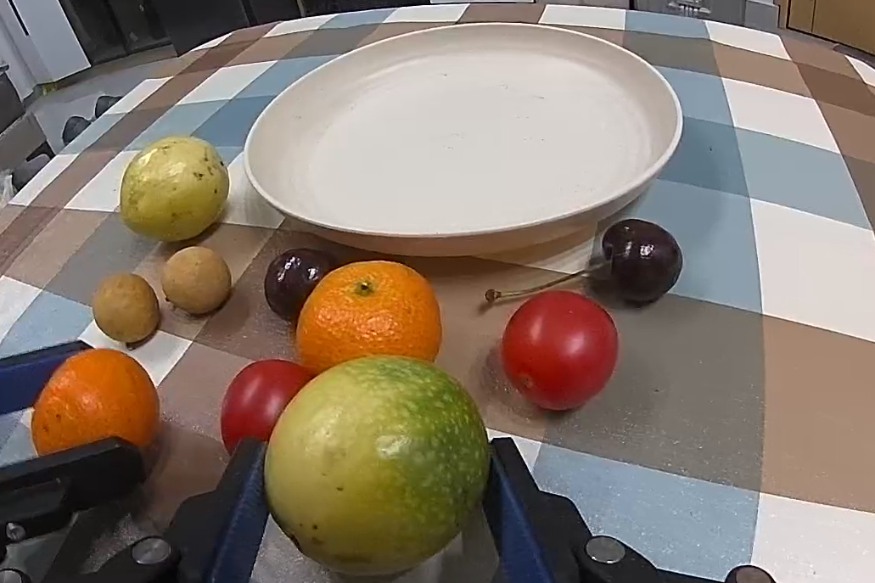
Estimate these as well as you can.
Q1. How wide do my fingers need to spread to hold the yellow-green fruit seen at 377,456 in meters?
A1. About 0.046 metres.

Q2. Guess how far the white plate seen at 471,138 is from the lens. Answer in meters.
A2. About 0.231 metres.

